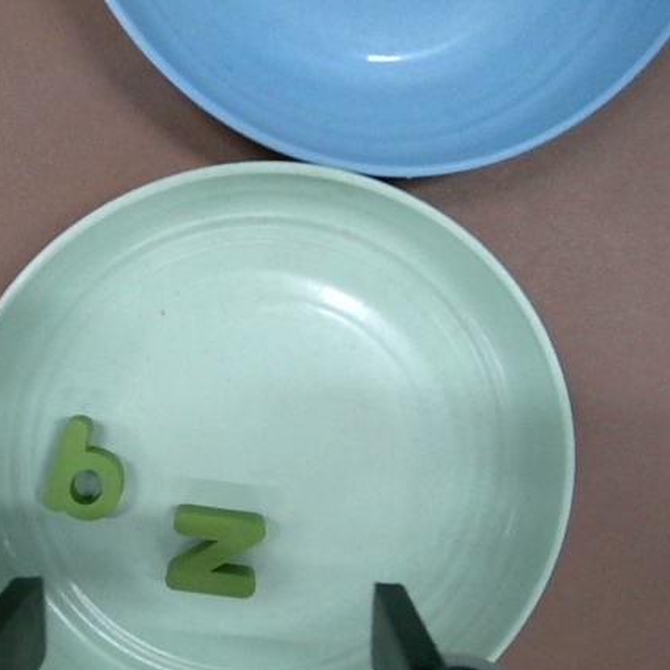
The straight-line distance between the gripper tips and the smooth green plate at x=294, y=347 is 3.5 inches.
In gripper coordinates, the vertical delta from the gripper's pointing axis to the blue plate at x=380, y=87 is 6.1 inches up.
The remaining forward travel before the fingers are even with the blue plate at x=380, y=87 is 1.7 inches.
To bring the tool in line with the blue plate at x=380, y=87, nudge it right.
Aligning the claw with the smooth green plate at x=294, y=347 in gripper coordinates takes 1.0 inches right and 2.8 inches up.
